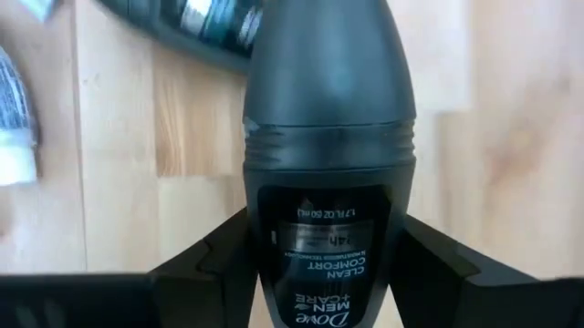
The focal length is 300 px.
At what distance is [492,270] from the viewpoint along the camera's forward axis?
2.39 inches

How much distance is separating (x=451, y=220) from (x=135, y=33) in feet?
0.661

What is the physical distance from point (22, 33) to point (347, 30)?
0.202 meters

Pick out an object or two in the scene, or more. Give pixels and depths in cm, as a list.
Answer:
- dark grey deodorant stick (326, 137): 6.4 cm

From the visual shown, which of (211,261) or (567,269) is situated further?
(567,269)

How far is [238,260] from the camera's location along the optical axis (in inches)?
2.84

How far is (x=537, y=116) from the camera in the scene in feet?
0.506

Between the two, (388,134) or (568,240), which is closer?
(388,134)

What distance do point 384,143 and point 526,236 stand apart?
0.142 meters

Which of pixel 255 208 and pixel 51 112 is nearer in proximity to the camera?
pixel 255 208

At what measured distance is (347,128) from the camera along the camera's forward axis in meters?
0.063

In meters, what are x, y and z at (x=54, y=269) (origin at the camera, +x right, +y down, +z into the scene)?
(-0.135, 0.059, 0.167)

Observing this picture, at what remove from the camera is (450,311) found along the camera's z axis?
6.2 cm

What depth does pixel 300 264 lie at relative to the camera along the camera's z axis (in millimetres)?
72

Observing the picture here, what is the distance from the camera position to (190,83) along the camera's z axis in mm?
164

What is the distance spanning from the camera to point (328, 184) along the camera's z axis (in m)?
0.066

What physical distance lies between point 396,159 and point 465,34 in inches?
5.16

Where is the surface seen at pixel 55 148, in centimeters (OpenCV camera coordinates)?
(-13.5, -1.0, 16.7)
